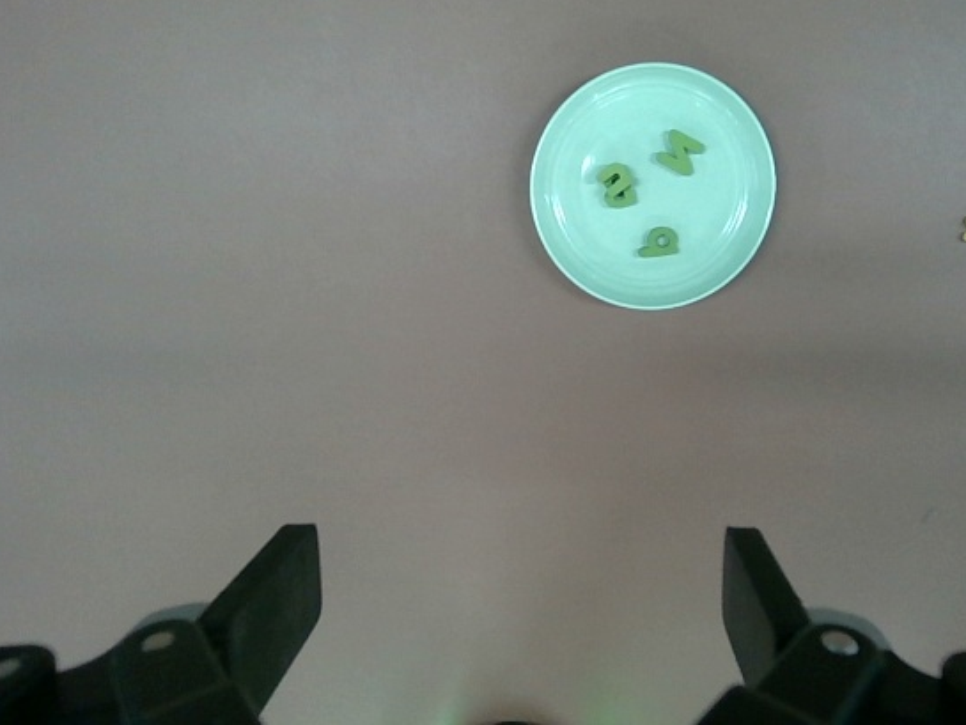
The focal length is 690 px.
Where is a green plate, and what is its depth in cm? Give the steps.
Location: (619, 117)
Edge pixels: (653, 62), (653, 309)
Size in the image = 309 − 62 = 247 px
Real size ≈ 20.0 cm
Distance from the camera = focal length × real size ÷ size in the image = 690 × 20.0 ÷ 247 = 55.9 cm
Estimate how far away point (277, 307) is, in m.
0.624
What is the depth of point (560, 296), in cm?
60.9
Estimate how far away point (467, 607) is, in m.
0.675
